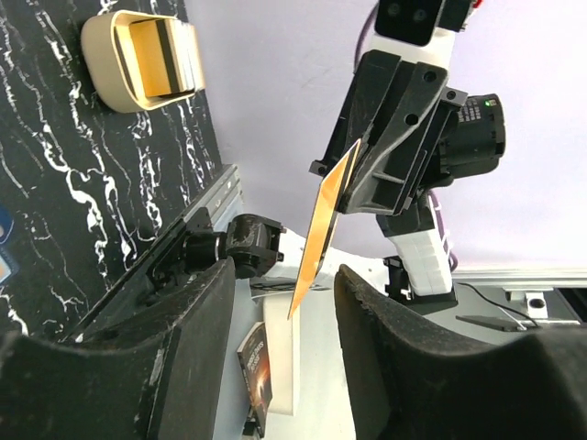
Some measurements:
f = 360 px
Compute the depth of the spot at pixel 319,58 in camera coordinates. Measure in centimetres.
Estimated at 65.4 centimetres.
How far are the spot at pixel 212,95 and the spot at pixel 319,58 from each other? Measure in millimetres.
Around 224 millimetres, point to point.
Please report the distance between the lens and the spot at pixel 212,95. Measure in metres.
0.720 metres, roughly.
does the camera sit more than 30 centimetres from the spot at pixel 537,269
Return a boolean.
true
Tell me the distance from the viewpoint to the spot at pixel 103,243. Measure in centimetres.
38.6 centimetres, roughly.
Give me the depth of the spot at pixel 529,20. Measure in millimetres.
About 551 millimetres.
